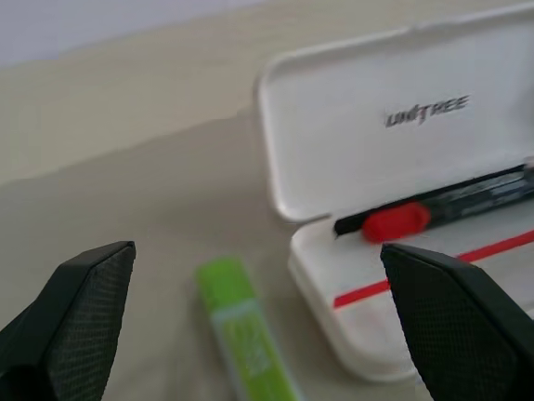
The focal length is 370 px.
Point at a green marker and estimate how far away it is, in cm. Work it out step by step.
Position in the image: (255, 357)
Endpoints: (229, 370), (276, 349)
Span in pixels = √((276 - 229)² + (370 - 349)²) = 51 px
Actual span ≈ 2.1 cm
Depth = focal length × actual span / span in pixels = 370 × 2.1 / 51 = 15.2 cm
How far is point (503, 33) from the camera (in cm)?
19.0
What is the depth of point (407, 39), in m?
0.178
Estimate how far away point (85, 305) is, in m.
0.069
